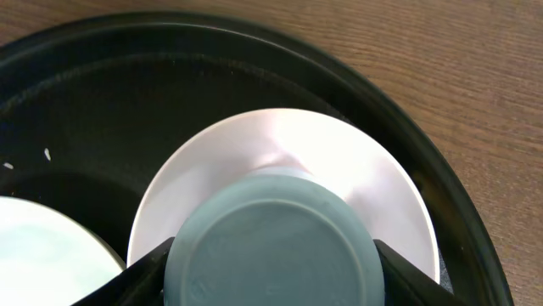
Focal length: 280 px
From the camera's viewpoint, is the point at (160, 144) closer in than the point at (422, 252)? -> no
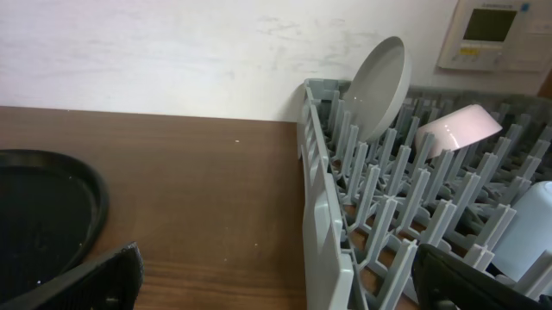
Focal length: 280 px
From the camera's viewpoint, is the point at (269, 176) closer in than the point at (261, 113)? -> yes
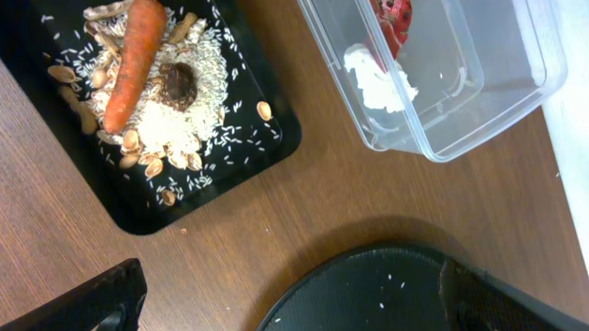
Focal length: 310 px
From the camera's viewpoint, is the point at (575, 251) closer in than the point at (227, 158)? -> no
